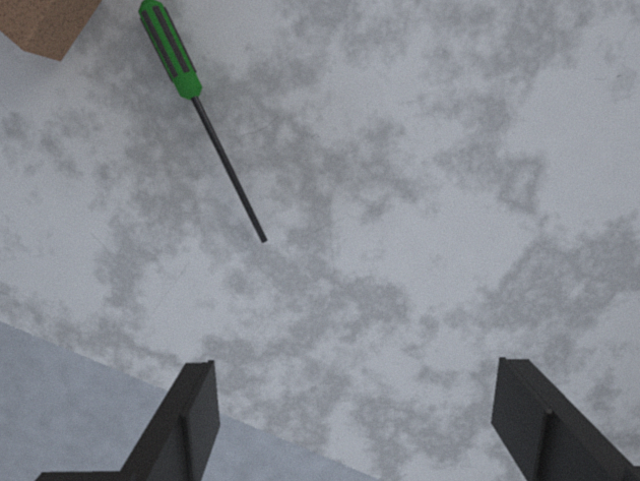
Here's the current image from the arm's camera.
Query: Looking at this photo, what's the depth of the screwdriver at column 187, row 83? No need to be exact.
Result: Looks like 17 cm.
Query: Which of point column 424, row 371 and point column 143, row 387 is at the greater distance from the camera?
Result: Point column 143, row 387 is more distant.
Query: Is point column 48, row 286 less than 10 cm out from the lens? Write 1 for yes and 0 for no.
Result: 0
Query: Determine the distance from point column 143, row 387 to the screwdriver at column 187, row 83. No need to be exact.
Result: They're about 109 cm apart.
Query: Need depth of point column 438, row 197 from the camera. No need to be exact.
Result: Depth: 20 cm.
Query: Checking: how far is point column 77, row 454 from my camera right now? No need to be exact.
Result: 111 cm from the camera.
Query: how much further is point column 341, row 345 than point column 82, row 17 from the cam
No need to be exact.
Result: That's about 5 cm.
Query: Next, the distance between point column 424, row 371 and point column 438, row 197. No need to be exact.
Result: ~11 cm
